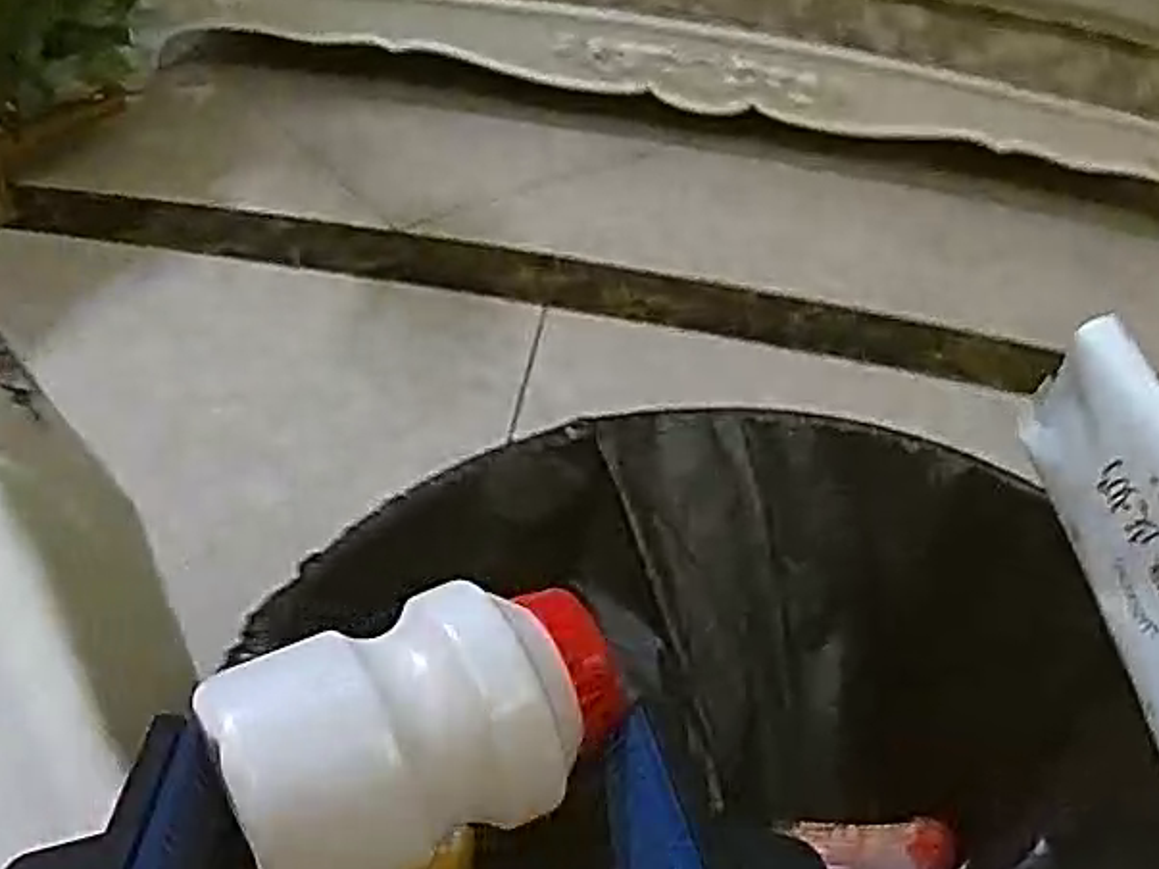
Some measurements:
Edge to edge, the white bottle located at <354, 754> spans 2.0 cm.
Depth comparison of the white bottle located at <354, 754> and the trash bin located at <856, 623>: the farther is the trash bin.
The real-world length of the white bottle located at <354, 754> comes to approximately 4.0 cm.
